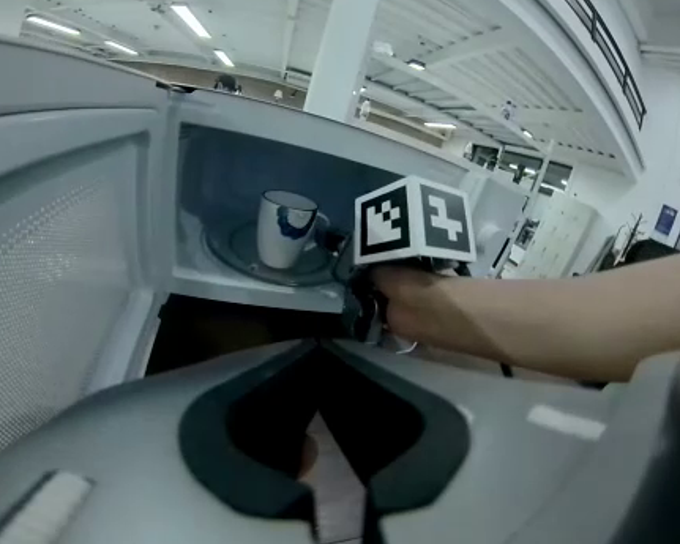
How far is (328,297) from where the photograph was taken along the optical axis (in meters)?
0.32

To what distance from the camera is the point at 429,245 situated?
0.20 meters

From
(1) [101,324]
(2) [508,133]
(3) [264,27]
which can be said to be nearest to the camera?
(1) [101,324]

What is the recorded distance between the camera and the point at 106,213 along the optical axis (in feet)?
0.34

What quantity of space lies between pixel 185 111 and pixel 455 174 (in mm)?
292

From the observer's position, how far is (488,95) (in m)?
2.87

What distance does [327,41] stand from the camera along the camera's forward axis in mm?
832

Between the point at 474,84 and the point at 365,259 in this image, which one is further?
the point at 474,84

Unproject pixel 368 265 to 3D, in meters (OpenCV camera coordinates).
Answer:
(0.029, -0.006, 0.242)

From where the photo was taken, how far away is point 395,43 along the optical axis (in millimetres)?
2211

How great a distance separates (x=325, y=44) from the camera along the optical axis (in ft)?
2.76

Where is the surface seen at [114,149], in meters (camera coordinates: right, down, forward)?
(-0.128, -0.065, 0.089)

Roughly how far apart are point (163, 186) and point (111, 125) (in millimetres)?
116

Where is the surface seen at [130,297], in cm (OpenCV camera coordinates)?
(-18.8, 3.1, 17.2)

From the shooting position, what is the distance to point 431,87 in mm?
1226

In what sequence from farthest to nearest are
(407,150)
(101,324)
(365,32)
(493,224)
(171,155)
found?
(365,32), (493,224), (407,150), (171,155), (101,324)

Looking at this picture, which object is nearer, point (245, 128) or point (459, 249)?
point (245, 128)

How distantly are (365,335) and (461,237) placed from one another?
0.14 metres

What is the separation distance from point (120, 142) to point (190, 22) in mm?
3673

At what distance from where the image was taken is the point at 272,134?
0.18 m

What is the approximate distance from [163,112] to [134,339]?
0.616ft

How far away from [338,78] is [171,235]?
1.20 metres

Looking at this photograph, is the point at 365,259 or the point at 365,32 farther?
the point at 365,32
